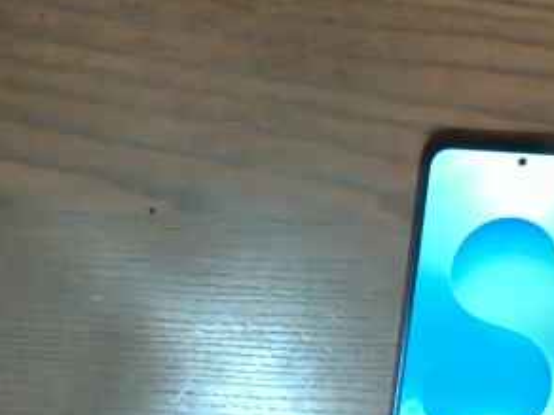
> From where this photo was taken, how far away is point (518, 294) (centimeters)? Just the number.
25.2
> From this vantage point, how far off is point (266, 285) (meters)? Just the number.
0.255
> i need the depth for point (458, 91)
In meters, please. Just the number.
0.238
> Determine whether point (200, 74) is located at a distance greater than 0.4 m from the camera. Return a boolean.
false
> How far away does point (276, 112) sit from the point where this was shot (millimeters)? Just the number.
237
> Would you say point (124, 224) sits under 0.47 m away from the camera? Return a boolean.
true
